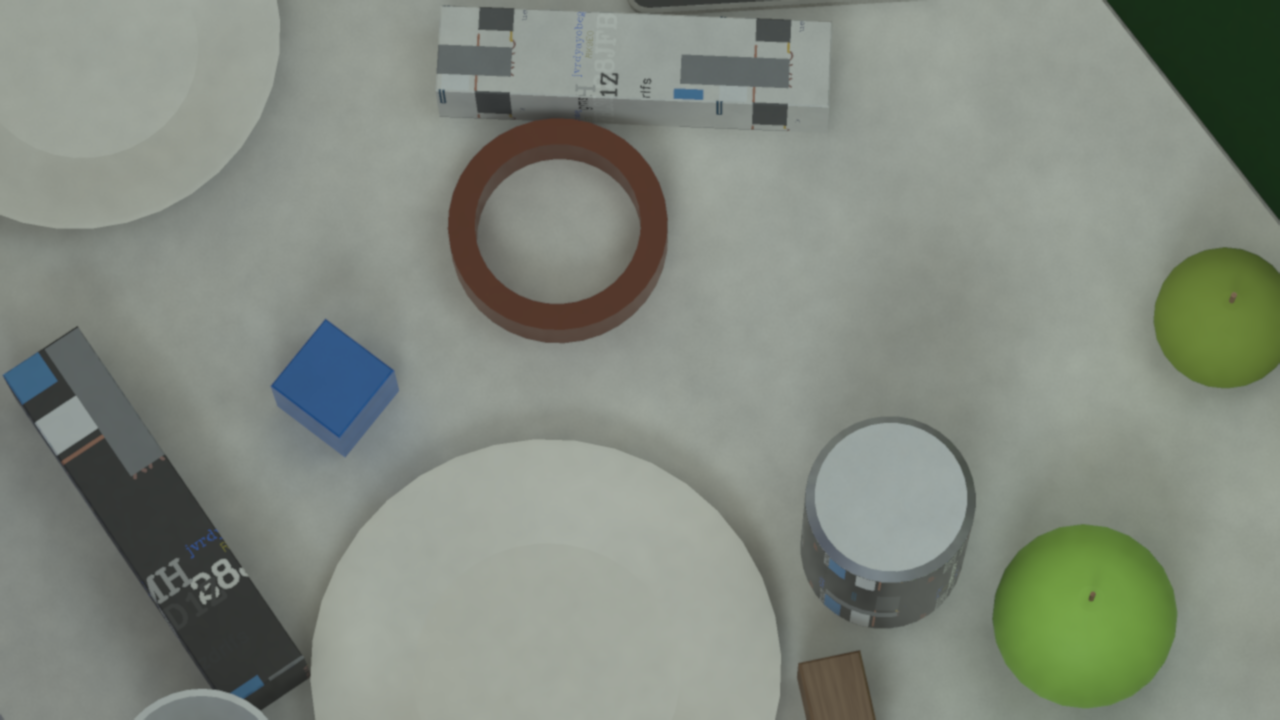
Quick one: depth of the cube at 335,387, in meters?
2.21 meters

What distance is there between the can at 886,521 and the cube at 335,387, in meters?
0.27 meters

Report the depth value at the box at 634,68. (in meters)
2.25 meters

